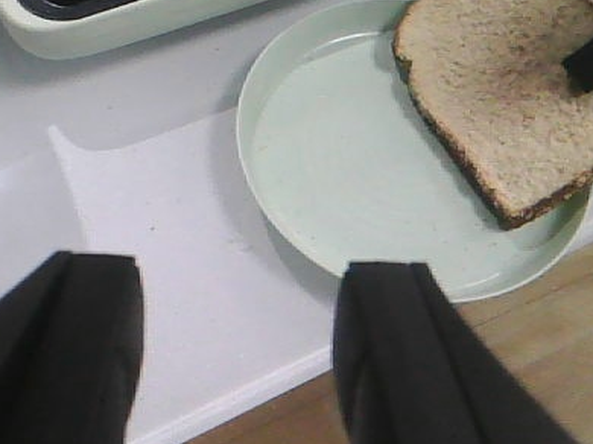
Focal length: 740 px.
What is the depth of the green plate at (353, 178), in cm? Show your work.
Real span ≈ 17.7 cm
Opposite edges: (272, 41), (506, 291)
Span in pixels = √((506 − 272)² + (291 − 41)²) = 342 px
Distance = focal length × real span ÷ span in pixels = 740 × 17.7 ÷ 342 = 38.3 cm
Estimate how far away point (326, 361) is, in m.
0.35
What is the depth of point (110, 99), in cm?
41.9
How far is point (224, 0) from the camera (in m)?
0.41
